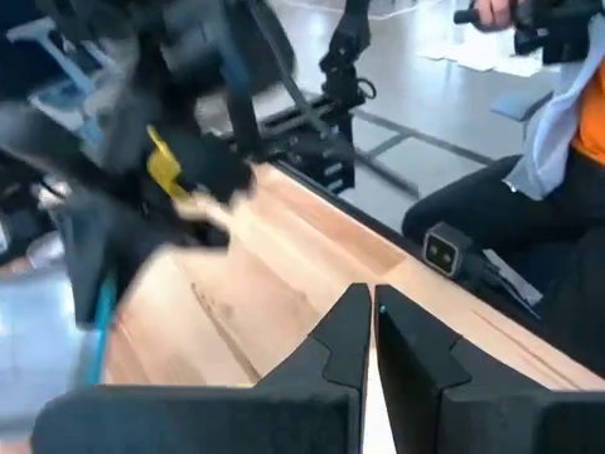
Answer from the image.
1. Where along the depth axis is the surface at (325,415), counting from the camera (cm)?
3.5 cm
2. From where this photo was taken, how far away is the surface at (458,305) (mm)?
431 mm
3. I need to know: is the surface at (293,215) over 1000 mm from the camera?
no
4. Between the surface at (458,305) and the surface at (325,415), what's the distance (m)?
0.436 m
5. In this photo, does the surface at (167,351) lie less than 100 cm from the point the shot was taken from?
yes
